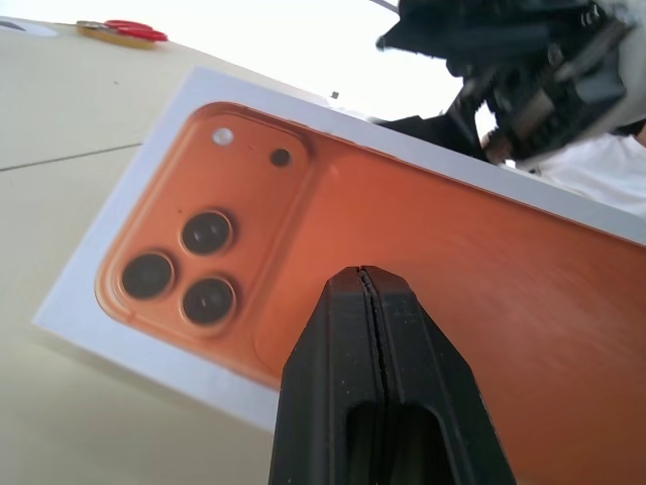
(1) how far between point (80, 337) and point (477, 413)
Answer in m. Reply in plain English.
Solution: I get 0.099 meters.
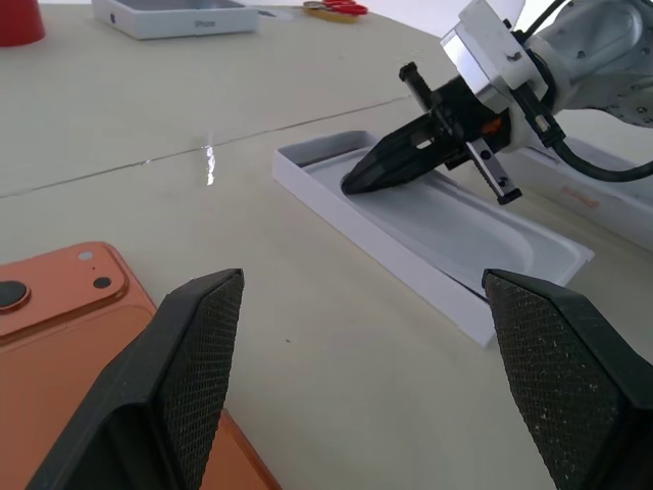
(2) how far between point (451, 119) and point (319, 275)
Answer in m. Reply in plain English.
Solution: I get 0.122 meters.
